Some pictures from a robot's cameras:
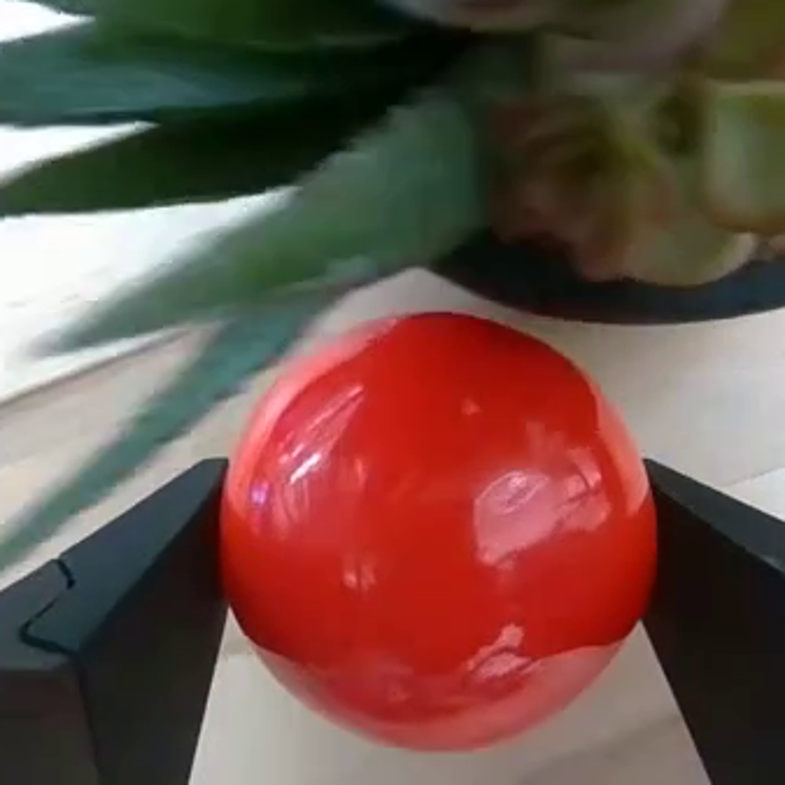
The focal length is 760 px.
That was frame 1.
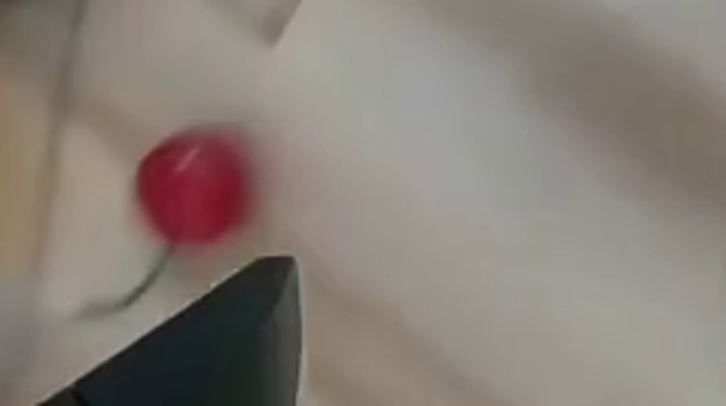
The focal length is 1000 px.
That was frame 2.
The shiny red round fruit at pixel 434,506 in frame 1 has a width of 50 millimetres.
